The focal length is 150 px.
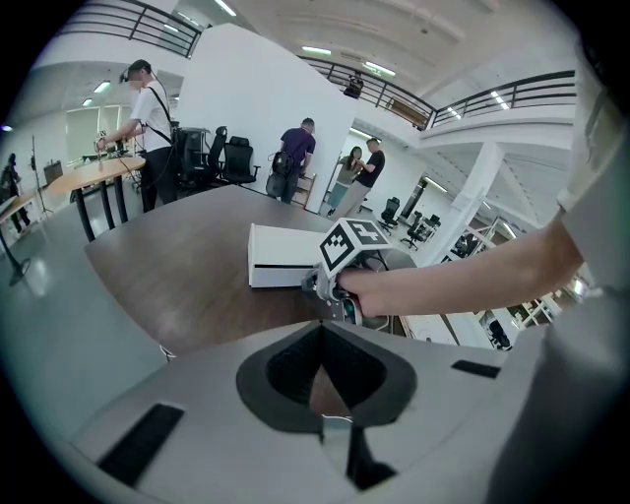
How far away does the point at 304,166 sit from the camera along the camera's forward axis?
204.4cm

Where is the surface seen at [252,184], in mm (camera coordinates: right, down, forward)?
(-1260, -1281, 2595)

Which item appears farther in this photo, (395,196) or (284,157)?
(395,196)

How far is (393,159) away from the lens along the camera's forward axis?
3.802 m

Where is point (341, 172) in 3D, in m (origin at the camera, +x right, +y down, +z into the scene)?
(0.471, -1.593, 2.804)

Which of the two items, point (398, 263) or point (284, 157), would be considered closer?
point (398, 263)

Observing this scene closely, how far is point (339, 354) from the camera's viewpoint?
8.2 cm

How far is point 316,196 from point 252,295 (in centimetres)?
264.4

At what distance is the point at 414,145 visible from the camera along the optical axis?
2.979 metres

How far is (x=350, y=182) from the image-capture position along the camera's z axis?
2.725m

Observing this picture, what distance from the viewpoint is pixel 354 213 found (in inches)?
114.58

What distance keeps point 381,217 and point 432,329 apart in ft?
15.133

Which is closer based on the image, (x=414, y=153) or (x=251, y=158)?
(x=251, y=158)

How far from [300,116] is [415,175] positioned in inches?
154.30

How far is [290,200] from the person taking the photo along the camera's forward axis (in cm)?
215.4

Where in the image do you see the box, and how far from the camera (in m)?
(282,258), 0.339 m

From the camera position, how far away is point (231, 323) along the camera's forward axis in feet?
0.804

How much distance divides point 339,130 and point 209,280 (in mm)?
2827
